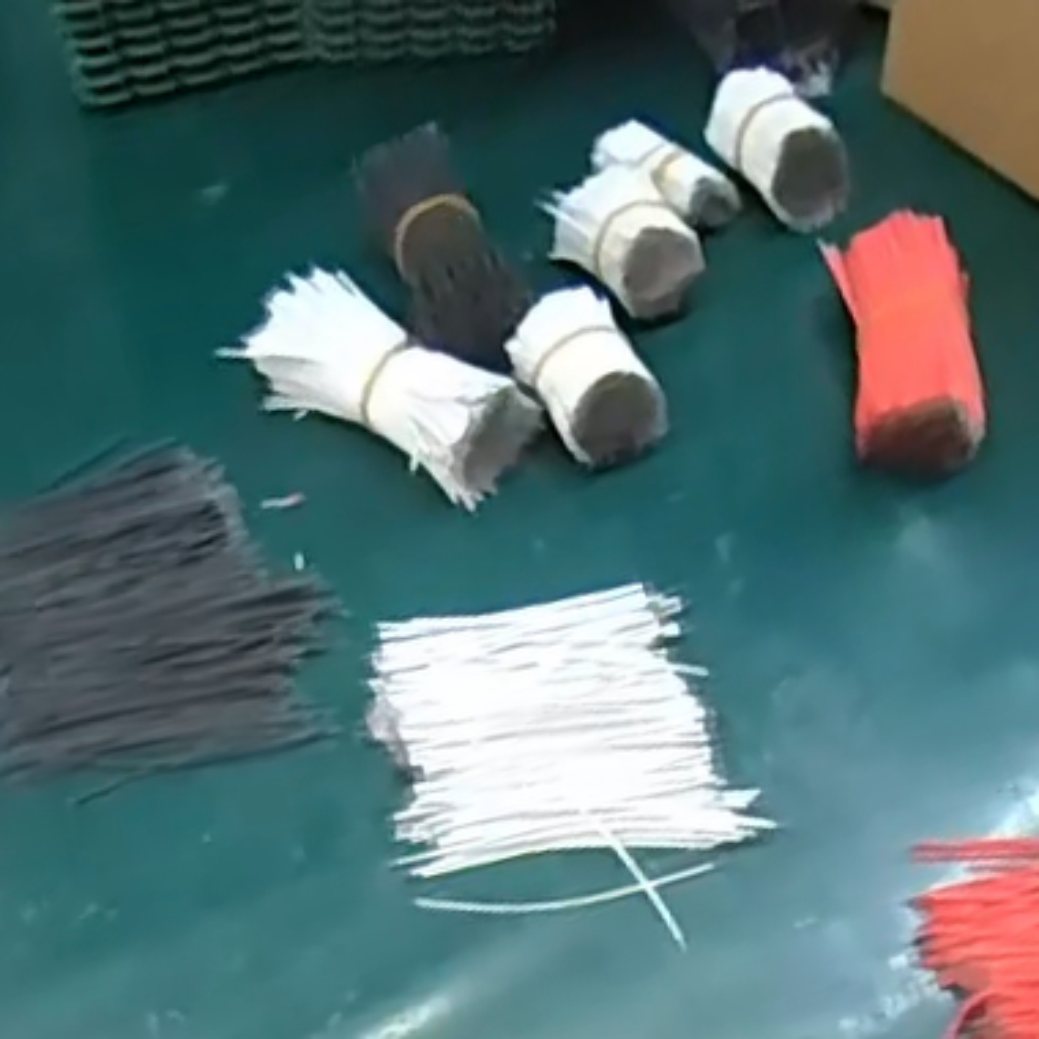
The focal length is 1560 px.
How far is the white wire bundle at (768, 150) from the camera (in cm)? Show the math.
Edge pixels: (719, 80), (843, 210)
Actual span ≈ 6.4 cm
Span in pixels = √((843 - 719)² + (210 - 80)²) = 180 px
Distance from the camera = focal length × actual span / span in pixels = 1560 × 6.4 / 180 = 55.5 cm
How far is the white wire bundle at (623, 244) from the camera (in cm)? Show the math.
Edge pixels: (546, 198), (684, 305)
Actual span ≈ 6.1 cm
Span in pixels = √((684 - 546)² + (305 - 198)²) = 175 px
Distance from the camera = focal length × actual span / span in pixels = 1560 × 6.1 / 175 = 54.4 cm
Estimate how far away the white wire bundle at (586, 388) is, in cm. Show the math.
Edge pixels: (537, 300), (635, 458)
Actual span ≈ 6.1 cm
Span in pixels = √((635 - 537)² + (458 - 300)²) = 186 px
Distance from the camera = focal length × actual span / span in pixels = 1560 × 6.1 / 186 = 51.2 cm
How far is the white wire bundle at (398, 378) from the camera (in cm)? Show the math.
Edge pixels: (264, 303), (514, 464)
Actual span ≈ 9.7 cm
Span in pixels = √((514 - 264)² + (464 - 303)²) = 297 px
Distance from the camera = focal length × actual span / span in pixels = 1560 × 9.7 / 297 = 50.9 cm
